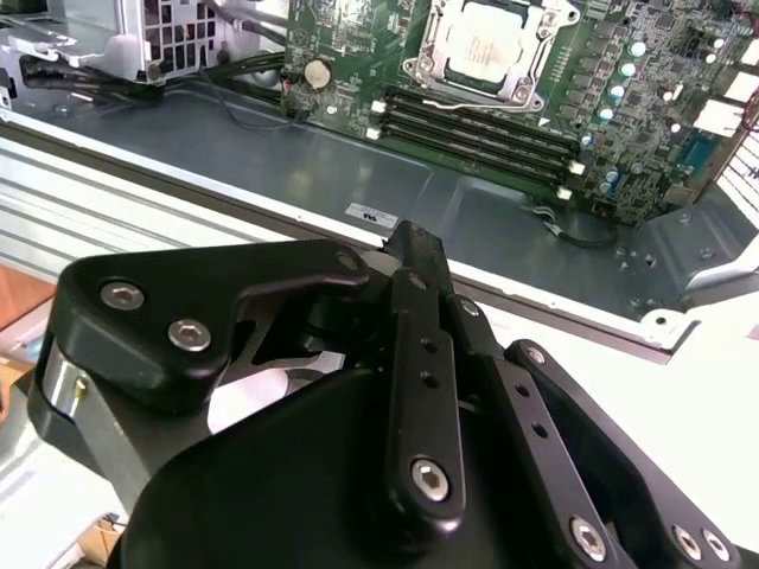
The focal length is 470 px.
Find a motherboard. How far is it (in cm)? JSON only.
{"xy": [599, 107], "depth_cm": 31.9}
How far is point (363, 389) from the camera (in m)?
0.087
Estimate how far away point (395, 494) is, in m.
0.060
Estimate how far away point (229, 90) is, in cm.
40.5
